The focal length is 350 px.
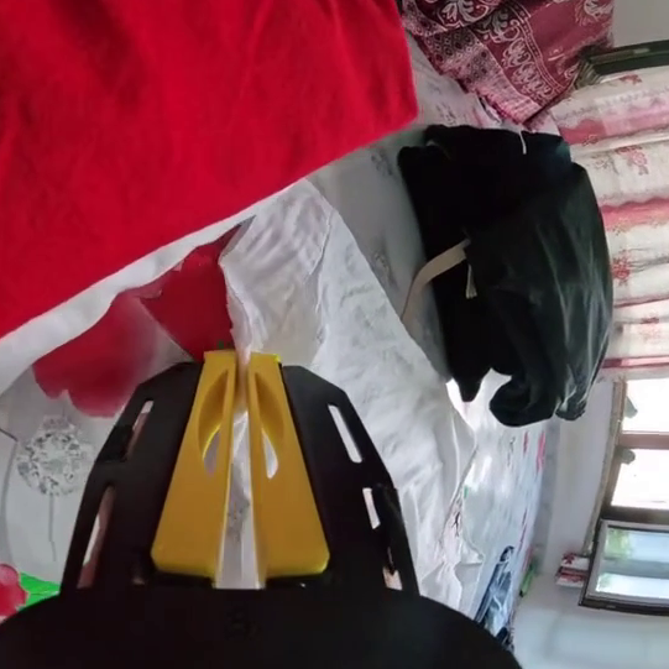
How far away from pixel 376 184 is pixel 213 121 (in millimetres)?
344

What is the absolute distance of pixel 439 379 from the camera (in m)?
0.474

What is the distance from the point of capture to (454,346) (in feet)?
1.701

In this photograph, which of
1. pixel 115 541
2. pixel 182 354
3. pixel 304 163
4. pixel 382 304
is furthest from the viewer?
pixel 382 304

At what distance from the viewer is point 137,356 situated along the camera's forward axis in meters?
0.175

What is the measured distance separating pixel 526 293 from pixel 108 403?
0.410m

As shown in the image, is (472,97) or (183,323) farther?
(472,97)

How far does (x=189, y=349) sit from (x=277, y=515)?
0.157m

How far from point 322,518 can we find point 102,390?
0.495ft

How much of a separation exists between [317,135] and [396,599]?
0.475ft

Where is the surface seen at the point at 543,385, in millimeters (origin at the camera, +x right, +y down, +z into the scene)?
(294, 64, 447)

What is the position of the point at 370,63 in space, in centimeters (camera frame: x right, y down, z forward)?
(2.2, -11.3, 12.5)

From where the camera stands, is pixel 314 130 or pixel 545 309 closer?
pixel 314 130

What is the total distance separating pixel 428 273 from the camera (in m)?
0.467

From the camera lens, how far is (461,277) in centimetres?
47.2

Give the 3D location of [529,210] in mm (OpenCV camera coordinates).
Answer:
(230, -139, 365)

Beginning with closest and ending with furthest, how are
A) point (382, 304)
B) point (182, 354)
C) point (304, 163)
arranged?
point (304, 163) → point (182, 354) → point (382, 304)

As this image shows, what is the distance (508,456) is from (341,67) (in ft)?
3.692

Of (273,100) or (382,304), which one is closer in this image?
(273,100)

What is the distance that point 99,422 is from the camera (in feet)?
0.504

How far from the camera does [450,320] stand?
0.508 metres

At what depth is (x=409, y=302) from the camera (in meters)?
0.441

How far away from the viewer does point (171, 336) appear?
0.192 m
